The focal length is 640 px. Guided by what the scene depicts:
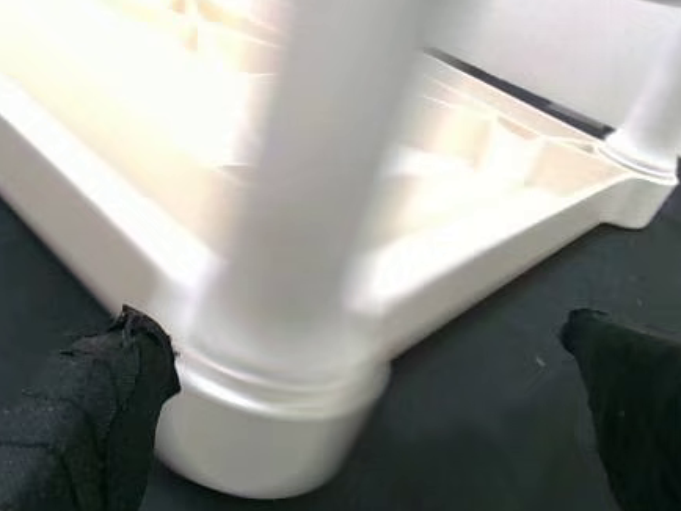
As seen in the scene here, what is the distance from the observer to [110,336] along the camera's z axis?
0.287ft

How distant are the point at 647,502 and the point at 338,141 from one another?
6.9 cm

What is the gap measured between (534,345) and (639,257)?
0.441 ft

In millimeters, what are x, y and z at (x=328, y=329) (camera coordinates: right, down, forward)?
(-3, 15, 132)

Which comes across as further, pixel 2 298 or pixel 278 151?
pixel 2 298

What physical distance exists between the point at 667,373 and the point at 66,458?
7.0 centimetres

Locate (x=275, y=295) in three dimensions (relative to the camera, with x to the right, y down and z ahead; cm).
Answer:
(-1.3, 0.8, 12.3)

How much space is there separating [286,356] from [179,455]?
36 millimetres

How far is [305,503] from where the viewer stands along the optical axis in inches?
5.66

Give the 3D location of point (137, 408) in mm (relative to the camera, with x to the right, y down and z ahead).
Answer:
(-27, 20, 83)

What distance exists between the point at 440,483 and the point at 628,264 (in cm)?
19.7

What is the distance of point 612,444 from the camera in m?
0.088

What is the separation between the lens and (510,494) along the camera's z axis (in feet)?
0.530

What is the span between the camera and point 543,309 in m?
0.245

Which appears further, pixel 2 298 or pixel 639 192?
pixel 639 192

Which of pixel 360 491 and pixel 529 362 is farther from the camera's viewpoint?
pixel 529 362

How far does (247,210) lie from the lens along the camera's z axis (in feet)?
0.392

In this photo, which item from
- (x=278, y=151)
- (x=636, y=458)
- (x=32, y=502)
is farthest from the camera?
(x=278, y=151)

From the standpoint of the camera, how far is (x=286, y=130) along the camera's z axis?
10.8 cm

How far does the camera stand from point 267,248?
0.119 m

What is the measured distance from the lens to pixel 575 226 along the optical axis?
30.2cm

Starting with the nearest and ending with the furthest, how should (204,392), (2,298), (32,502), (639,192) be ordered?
(32,502), (204,392), (2,298), (639,192)

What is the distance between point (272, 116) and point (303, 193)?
0.014 metres
